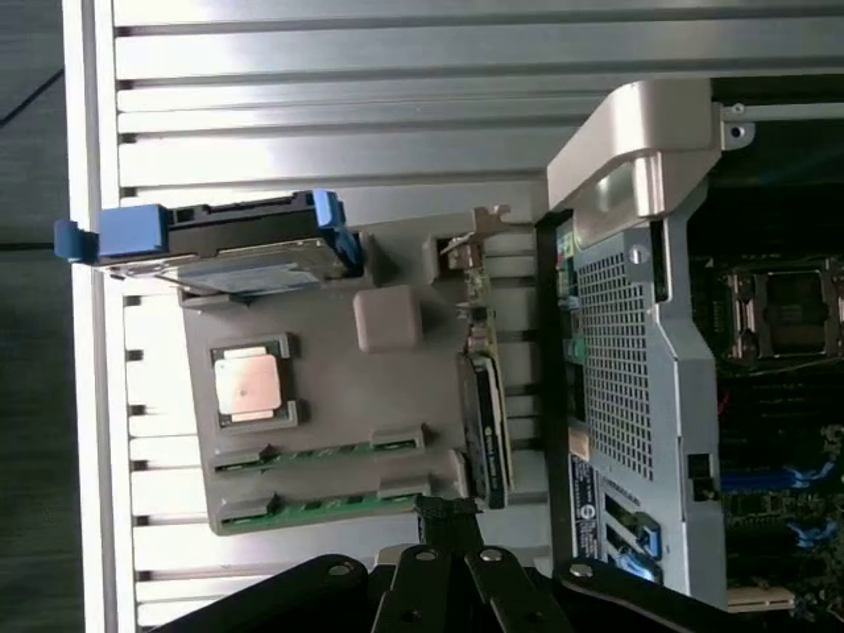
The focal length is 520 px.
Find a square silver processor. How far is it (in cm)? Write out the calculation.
Pixel: (247, 381)
Endpoints: (243, 349), (253, 419)
Size in the image = sqrt((253 - 243)^2 + (419 - 349)^2) = 71 px
True size: about 4.9 cm
Distance from the camera = focal length * true size / size in the image = 520 * 4.9 / 71 = 35.9 cm
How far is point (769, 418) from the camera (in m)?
0.367
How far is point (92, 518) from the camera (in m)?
0.371
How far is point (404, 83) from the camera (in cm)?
38.6
